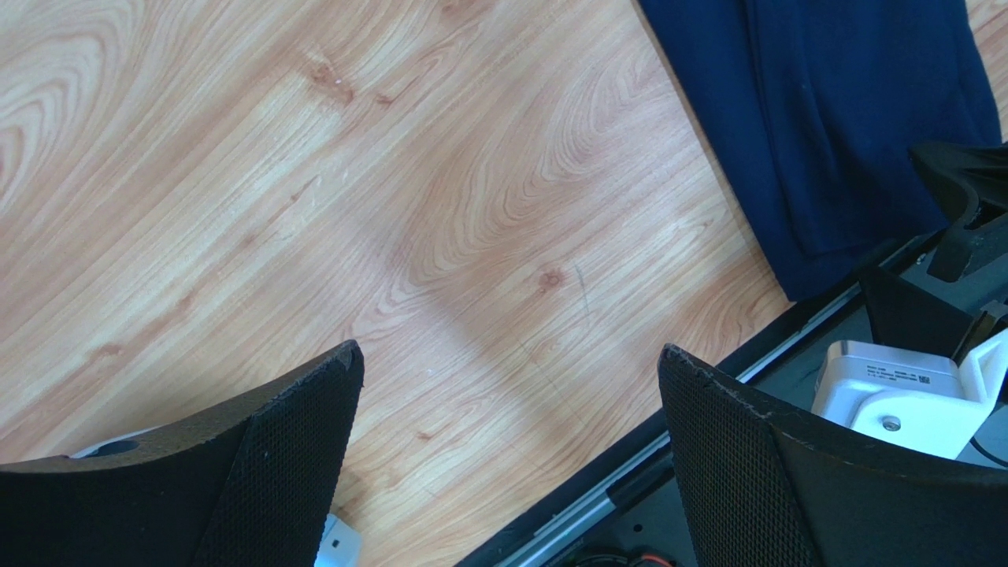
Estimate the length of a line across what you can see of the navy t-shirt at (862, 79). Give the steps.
Actual size ≈ 15.6 cm
Opposite edges: (715, 154), (969, 26)
Apparent size = √((969 - 715)² + (154 - 26)²) = 284 px
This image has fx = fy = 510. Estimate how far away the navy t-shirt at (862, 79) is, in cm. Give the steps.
Distance from the camera = focal length × actual size / apparent size = 510 × 15.6 / 284 = 28.0 cm
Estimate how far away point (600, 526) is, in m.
0.351
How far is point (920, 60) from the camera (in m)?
0.290
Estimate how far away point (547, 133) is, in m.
0.296
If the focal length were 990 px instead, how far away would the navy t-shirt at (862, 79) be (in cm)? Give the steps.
Distance from the camera = focal length × actual size / apparent size = 990 × 15.6 / 284 = 54.4 cm
